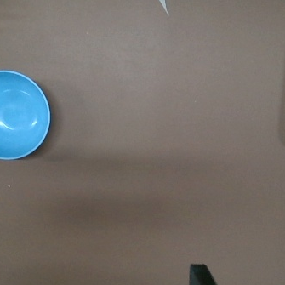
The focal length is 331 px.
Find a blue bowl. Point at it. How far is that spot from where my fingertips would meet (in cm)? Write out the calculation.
Where the fingertips would meet: pixel (93, 271), depth ≈ 16.4 cm
Blue bowl: pixel (5, 114), depth ≈ 53.4 cm
Ahead = object depth - fingertip depth = 53.4 - 16.4 = 37.0 cm
Right of the fingertips ≈ -16.6 cm
Down from the fingertips ≈ -11.5 cm
Distance = √(ahead² + right² + down²) = √(37.0² + (-16.6)² + (-11.5)²) = 42.2 cm
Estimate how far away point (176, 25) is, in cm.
52.7
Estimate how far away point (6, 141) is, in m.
0.534
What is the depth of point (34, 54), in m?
0.533
